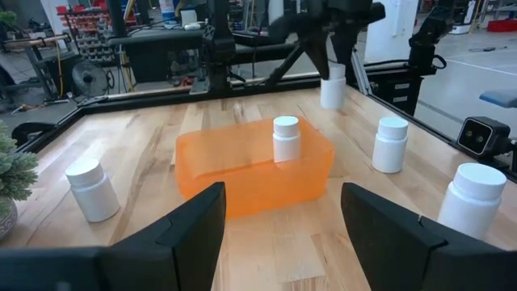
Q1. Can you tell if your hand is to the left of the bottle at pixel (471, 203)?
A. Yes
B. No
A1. A. Yes

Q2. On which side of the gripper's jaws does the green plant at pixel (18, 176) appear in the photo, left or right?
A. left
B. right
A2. A. left

